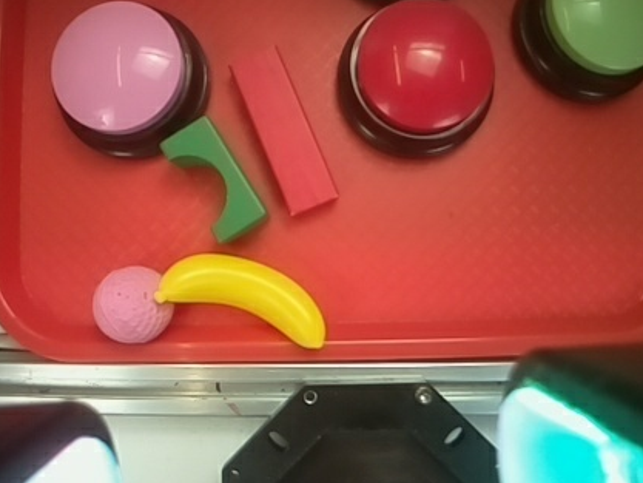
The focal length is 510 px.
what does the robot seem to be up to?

probably picking up or sorting small objects

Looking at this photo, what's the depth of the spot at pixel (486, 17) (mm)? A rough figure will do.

301

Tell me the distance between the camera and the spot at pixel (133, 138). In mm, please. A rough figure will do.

270

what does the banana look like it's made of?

it looks like smooth, shiny plastic.

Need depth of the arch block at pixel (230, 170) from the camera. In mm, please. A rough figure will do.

261

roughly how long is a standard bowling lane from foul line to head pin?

about 60 feet

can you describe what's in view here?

a red tray holds a few round push buttons with black bases, a couple of toy blocks, a yellow toy banana and a pink textured ball. below the tray there's a metal rail and some dark gripper parts along the bottom edge.

